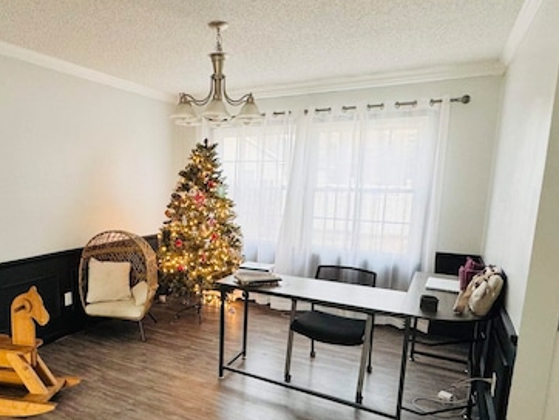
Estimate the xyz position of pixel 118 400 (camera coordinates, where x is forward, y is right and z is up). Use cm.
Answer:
(253, -113, -133)

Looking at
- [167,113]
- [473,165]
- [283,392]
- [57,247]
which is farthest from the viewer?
[167,113]

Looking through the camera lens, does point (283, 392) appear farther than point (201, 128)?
No

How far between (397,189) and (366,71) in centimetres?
119

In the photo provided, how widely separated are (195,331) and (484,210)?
3006 mm

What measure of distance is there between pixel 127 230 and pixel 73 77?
1.66 metres

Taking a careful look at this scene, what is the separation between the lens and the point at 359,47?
3.43 m

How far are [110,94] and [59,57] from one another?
74cm

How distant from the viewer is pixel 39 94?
10.6 feet

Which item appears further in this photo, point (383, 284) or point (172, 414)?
point (383, 284)

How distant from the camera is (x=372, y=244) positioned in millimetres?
4473

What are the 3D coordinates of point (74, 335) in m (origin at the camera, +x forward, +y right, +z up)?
(3.54, -2.02, -1.23)

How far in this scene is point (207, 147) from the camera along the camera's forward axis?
14.5 feet

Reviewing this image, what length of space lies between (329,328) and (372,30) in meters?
2.09

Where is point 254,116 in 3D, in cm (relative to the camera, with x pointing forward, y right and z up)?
(311, -23, 69)

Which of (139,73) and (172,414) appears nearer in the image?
(172,414)

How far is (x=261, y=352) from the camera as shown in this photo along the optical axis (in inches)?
139

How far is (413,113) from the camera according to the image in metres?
4.32

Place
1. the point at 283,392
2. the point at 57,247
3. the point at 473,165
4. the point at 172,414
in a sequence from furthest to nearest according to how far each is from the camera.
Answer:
the point at 473,165, the point at 57,247, the point at 283,392, the point at 172,414

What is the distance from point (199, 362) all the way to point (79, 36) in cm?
272

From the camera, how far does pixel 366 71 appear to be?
167 inches

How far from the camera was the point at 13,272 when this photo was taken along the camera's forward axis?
3.00 m

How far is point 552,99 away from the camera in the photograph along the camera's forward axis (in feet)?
6.53
